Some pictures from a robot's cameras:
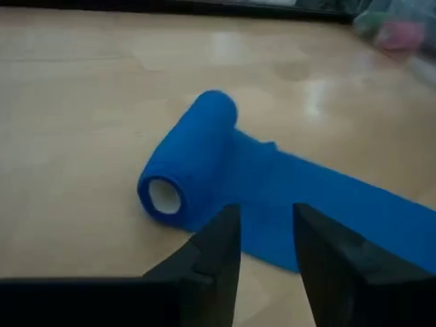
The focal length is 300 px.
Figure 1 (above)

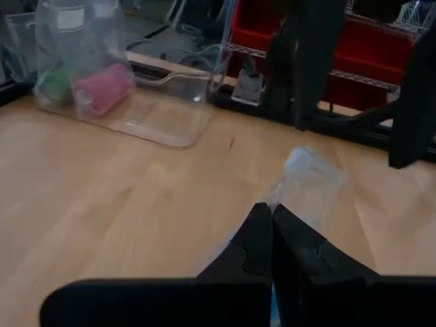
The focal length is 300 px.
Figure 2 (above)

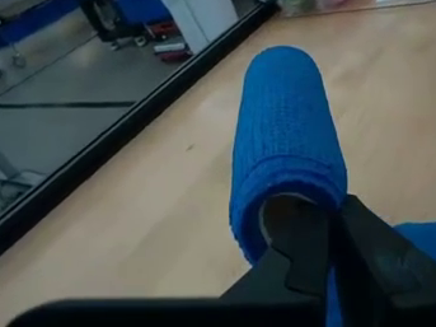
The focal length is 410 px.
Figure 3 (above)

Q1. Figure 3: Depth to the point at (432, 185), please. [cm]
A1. 21.3

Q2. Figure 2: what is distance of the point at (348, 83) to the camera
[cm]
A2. 180.4

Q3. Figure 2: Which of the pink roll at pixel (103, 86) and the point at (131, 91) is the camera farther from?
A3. point at (131, 91)

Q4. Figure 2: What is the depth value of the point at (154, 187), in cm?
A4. 32.4

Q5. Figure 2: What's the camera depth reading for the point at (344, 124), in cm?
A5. 50.9

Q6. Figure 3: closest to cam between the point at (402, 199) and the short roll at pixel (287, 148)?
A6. short roll at pixel (287, 148)

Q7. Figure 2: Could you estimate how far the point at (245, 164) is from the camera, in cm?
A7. 39.1

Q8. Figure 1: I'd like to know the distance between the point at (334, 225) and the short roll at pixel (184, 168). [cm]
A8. 8.6

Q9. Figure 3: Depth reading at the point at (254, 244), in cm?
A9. 10.6

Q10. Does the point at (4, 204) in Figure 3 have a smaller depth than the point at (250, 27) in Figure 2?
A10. No.

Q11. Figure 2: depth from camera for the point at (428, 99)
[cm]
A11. 9.0

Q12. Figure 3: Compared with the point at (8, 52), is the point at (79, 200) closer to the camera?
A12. Yes.

